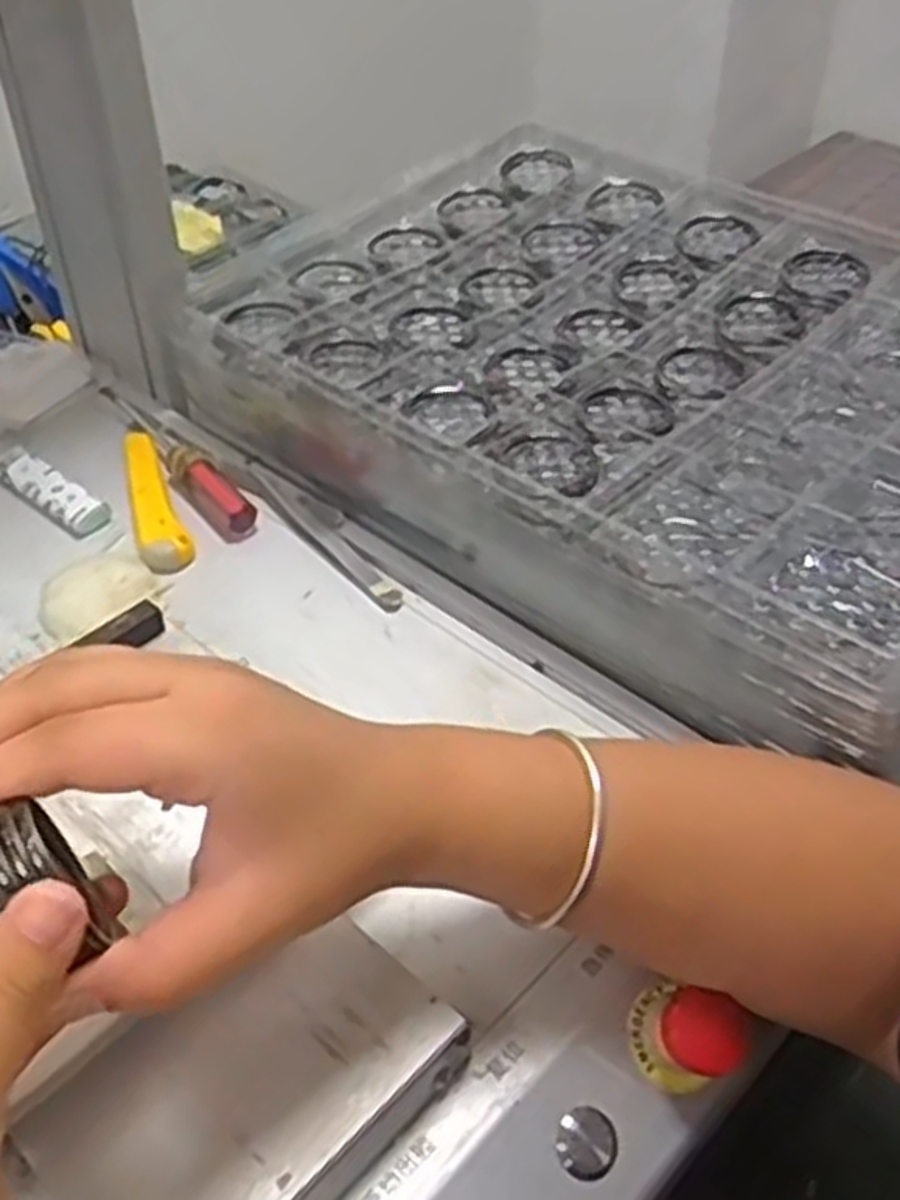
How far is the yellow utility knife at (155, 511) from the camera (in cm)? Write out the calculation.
Opposite edges: (126, 434), (179, 573)
Physical span across the view: about 7.8 cm
Span in the image = sqrt((179 - 126)^2 + (573 - 434)^2) = 149 px
Focal length: about 1140 px
Distance = focal length * physical span / span in the image = 1140 * 7.8 / 149 = 59.7 cm
